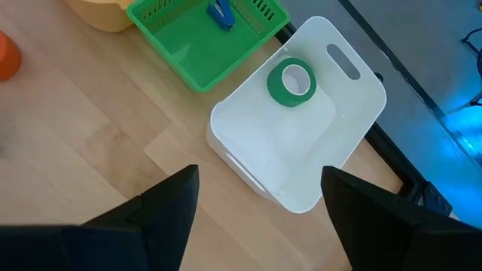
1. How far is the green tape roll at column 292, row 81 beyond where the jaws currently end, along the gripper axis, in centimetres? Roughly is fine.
~24 centimetres
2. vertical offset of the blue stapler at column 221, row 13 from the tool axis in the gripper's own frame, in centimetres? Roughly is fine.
up 9 centimetres
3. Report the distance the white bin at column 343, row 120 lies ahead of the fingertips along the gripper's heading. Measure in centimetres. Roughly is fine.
~23 centimetres
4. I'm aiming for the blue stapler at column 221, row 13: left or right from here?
left
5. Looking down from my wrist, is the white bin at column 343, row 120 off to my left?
no
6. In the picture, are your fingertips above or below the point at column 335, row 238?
above
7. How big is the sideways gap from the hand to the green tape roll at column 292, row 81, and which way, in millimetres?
right 60 millimetres
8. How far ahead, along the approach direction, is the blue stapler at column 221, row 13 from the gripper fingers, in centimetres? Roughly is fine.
~25 centimetres
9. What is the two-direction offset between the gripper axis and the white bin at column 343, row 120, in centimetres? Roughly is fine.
right 13 centimetres, down 5 centimetres
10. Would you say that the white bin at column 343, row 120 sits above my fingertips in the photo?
yes
